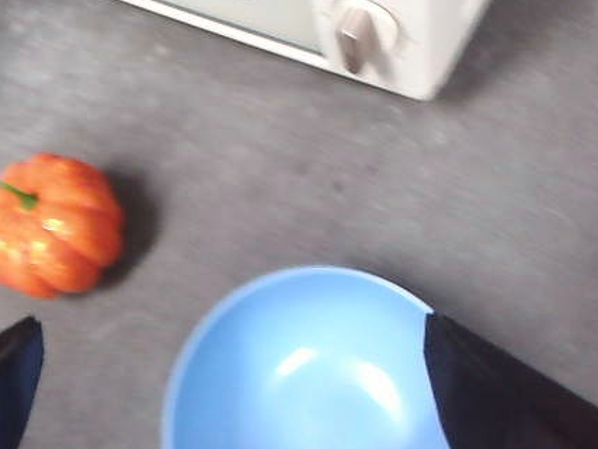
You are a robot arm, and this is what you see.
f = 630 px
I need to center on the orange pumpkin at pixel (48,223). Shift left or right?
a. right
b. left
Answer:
b
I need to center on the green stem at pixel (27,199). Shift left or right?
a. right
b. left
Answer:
b
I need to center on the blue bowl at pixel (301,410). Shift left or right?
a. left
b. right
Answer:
b
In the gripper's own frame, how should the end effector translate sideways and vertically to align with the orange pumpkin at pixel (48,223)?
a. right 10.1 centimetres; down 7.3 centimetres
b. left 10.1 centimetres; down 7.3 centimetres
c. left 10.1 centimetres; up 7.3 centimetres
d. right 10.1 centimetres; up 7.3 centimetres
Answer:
b
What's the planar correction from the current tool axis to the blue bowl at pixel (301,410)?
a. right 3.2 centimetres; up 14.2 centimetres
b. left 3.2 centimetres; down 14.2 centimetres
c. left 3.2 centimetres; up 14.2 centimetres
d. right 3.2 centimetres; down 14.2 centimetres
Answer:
d
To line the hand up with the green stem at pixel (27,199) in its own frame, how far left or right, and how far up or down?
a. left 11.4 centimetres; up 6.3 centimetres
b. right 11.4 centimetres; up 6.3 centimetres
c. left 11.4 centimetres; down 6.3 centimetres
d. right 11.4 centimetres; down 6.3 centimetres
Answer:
c
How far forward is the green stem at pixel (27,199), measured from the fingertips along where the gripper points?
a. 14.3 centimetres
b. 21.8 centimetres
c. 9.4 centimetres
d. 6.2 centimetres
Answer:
b
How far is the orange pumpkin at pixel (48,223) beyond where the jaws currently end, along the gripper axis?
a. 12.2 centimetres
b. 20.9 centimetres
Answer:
b
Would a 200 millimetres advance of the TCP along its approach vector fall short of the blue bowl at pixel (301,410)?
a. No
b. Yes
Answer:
a
